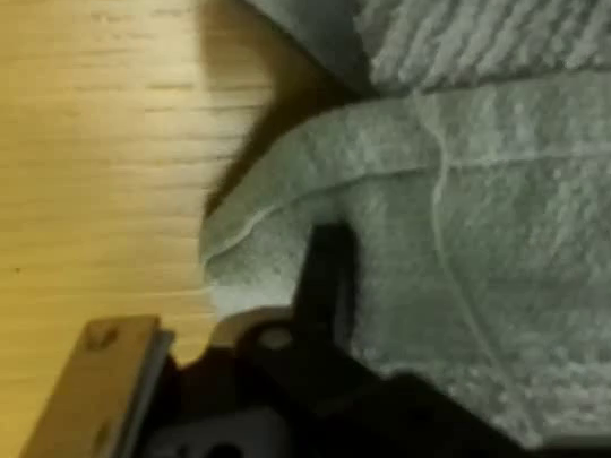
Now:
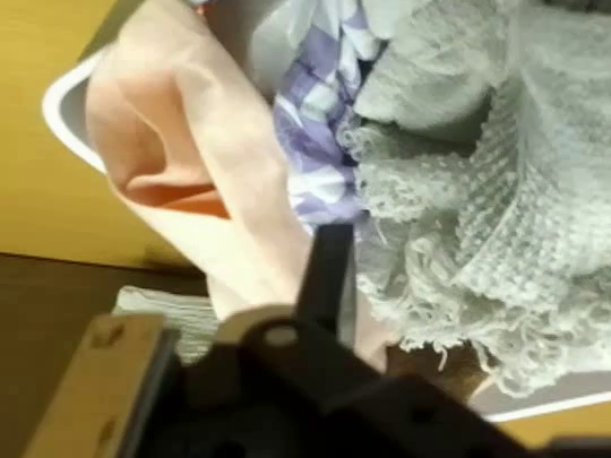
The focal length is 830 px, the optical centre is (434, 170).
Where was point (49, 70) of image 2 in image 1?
out of view
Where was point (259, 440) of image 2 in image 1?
on the gripper
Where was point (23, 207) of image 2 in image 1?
out of view
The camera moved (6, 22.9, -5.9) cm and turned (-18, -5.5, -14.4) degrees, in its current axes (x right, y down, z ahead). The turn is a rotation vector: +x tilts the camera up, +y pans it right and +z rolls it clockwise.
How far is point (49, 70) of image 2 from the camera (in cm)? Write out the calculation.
Same point in image 1: out of view, so can't triangulate
Depth ≈ 52.2 cm
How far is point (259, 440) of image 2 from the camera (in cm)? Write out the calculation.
Same point in image 1: it moves with the camera, so can't triangulate
Depth ≈ 11.5 cm
